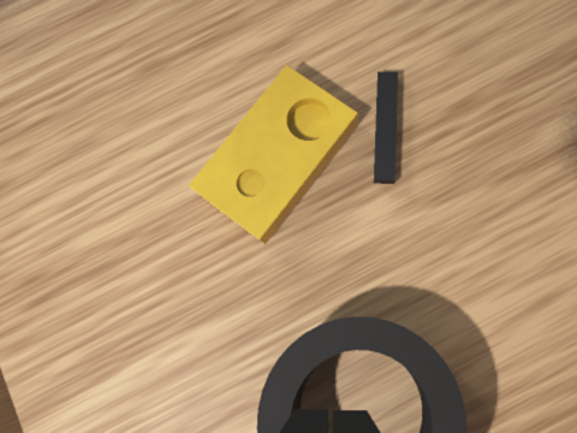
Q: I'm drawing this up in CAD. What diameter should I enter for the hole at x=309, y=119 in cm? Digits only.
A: 3.0
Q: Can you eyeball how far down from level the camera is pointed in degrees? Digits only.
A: 76
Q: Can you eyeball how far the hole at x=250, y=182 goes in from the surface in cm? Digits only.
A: 0.3
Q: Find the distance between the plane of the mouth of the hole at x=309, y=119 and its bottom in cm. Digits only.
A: 0.9
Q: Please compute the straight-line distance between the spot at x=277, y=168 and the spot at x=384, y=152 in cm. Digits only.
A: 7.2
